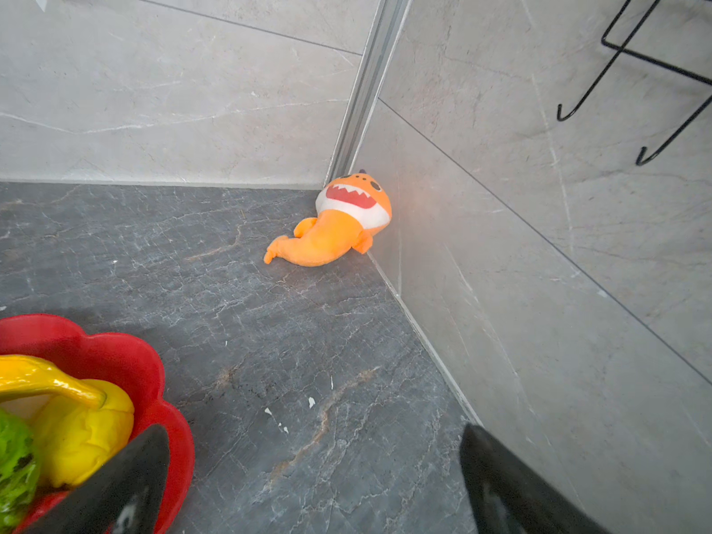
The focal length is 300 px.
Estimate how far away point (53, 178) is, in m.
0.45
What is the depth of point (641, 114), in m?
0.26
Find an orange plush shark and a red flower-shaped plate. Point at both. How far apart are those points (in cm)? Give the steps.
Orange plush shark: at (334, 226), depth ≈ 44.0 cm
Red flower-shaped plate: at (94, 341), depth ≈ 26.1 cm
Difference across the image ≈ 24.6 cm
Depth difference = 44.0 − 26.1 = 17.9 cm
Straight-line distance = √(difference across the image² + depth difference²) = √(24.6² + 17.9²) = 30.4 cm
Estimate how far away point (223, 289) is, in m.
0.39
